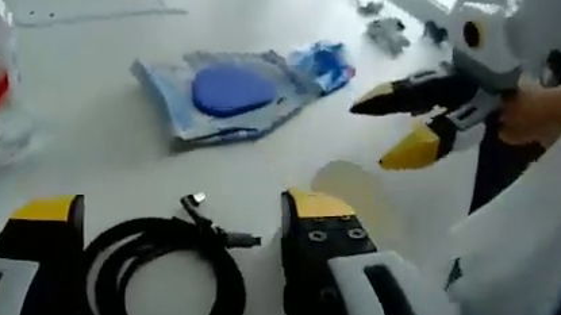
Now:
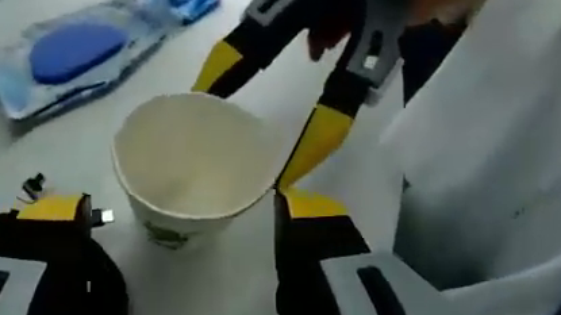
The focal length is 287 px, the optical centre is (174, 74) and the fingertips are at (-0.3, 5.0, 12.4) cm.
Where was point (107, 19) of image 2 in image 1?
[262, 71]
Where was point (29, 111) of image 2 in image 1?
[192, 135]
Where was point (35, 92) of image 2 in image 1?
[197, 119]
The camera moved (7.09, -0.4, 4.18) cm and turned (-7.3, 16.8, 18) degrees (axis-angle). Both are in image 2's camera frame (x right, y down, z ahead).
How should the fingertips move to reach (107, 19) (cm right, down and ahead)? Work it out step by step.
Same point in image 1: (262, 71)
Lens distortion: too large to triangulate
Depth by eye ≈ 33.5 cm
Right of the camera ≈ -8.0 cm
Down from the camera ≈ -6.7 cm
Offset = (right, down, depth) − fingertips = (-8.0, -6.7, 33.5) − (-0.3, 5.0, 12.4) = (-7.7, -11.7, 21.1) cm
Between the fingers? no
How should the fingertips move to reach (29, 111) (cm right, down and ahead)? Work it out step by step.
Same point in image 1: (192, 135)
Lens distortion: too large to triangulate
Depth by eye ≈ 20.9 cm
Right of the camera ≈ -11.7 cm
Down from the camera ≈ 2.9 cm
Offset = (right, down, depth) − fingertips = (-11.7, 2.9, 20.9) − (-0.3, 5.0, 12.4) = (-11.4, -2.1, 8.5) cm
Between the fingers? no
